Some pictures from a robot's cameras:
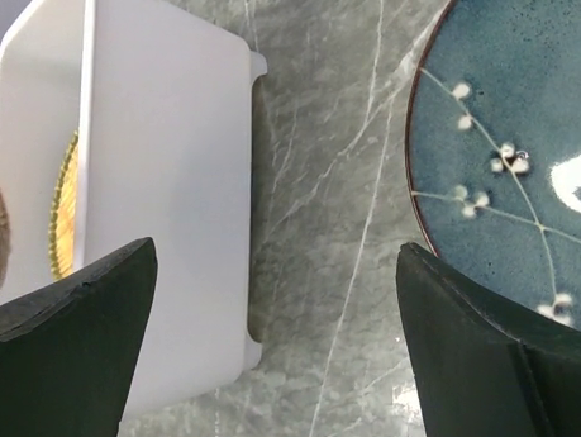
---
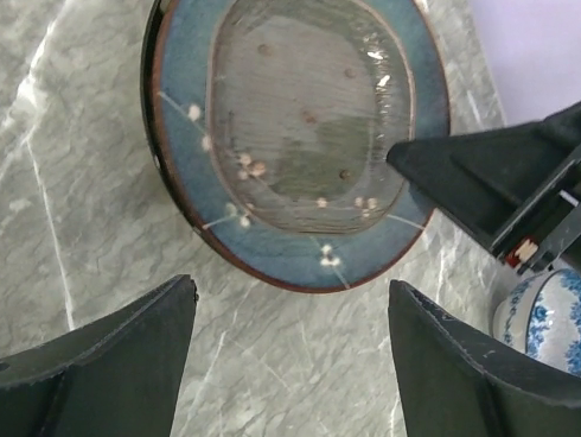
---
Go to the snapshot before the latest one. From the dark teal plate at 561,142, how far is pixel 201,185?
Approximately 24.2 centimeters.
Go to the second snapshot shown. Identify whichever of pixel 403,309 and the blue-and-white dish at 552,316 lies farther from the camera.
The blue-and-white dish at 552,316 is further away.
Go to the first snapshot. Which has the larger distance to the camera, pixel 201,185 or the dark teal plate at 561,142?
Pixel 201,185.
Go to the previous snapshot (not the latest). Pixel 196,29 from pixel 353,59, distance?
Around 12.4 centimeters, point to point.
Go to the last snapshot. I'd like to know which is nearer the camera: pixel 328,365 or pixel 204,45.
Pixel 204,45, by the look of it.
